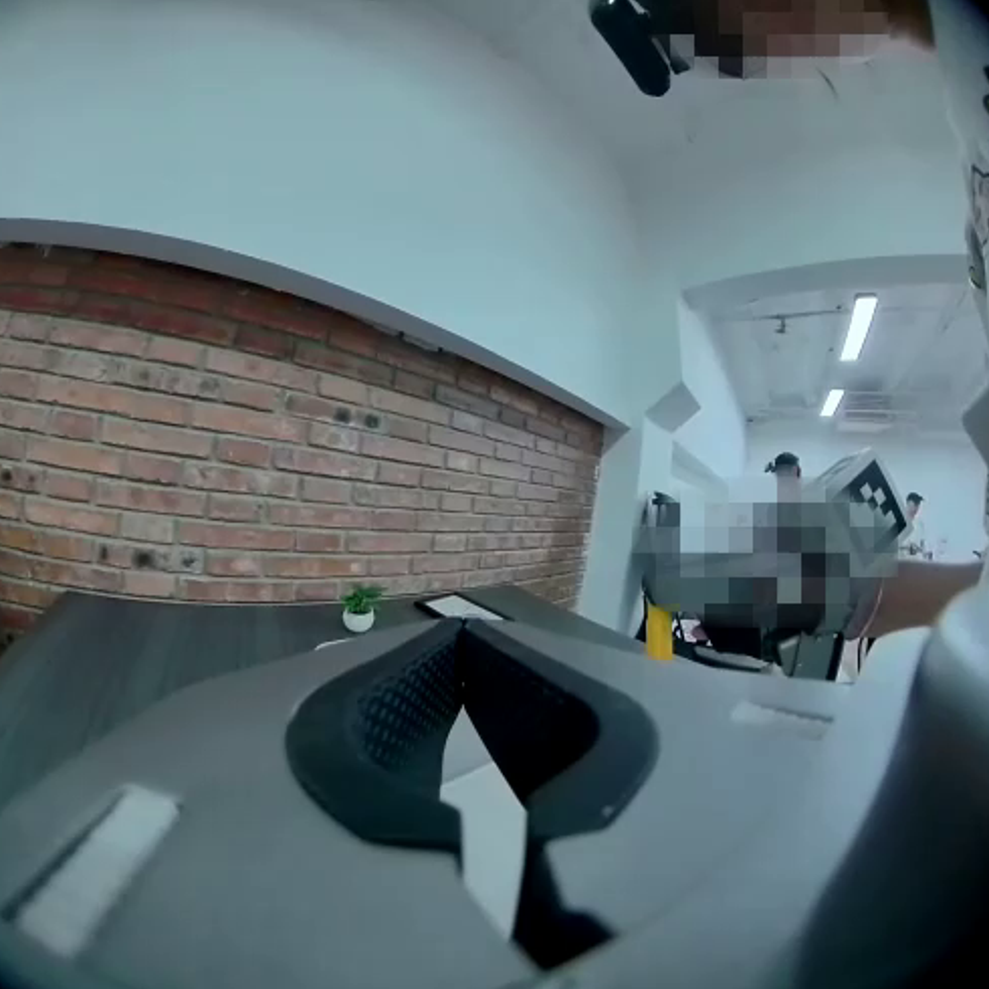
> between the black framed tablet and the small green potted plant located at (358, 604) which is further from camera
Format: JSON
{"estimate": "black framed tablet"}
